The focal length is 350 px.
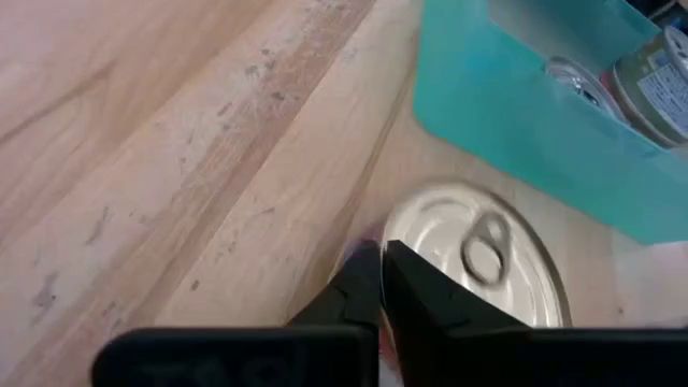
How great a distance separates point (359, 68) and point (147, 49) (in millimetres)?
100

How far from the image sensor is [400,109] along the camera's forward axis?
188mm

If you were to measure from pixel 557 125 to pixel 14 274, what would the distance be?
0.223m

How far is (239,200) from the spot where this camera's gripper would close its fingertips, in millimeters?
57

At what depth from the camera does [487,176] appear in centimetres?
19.8

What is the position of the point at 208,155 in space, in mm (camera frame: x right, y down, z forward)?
(-53, -15, 131)

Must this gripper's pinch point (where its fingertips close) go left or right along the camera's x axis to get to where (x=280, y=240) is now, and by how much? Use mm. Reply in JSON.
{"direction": "left", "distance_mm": 36}

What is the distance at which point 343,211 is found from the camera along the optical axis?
0.148 meters

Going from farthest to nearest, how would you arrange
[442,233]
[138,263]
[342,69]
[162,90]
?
[342,69]
[442,233]
[162,90]
[138,263]

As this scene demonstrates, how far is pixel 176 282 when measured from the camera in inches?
4.35

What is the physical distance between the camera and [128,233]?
0.110 m

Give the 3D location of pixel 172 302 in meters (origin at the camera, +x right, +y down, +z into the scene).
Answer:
(-0.054, 0.033, 0.108)

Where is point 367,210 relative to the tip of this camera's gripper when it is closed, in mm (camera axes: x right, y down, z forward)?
(-2, -12, 44)

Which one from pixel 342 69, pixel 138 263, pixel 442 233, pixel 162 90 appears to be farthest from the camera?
pixel 342 69

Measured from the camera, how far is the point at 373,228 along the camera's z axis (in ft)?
0.494

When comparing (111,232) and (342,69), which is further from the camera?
(342,69)

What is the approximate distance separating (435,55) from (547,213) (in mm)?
116

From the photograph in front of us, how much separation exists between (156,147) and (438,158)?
0.132 m

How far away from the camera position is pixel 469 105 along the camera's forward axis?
7.00 inches

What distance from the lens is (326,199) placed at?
0.146 meters

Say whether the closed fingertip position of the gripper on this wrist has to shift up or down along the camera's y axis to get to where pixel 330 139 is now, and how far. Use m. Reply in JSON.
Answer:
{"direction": "up", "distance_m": 0.044}

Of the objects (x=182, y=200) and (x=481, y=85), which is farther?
(x=481, y=85)

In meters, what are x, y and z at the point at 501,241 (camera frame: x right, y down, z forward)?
(0.076, 0.022, 0.169)

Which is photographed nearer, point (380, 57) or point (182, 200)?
point (182, 200)

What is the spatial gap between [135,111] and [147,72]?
0.019 metres

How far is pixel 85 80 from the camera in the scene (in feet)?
0.402

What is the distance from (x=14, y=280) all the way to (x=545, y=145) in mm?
226
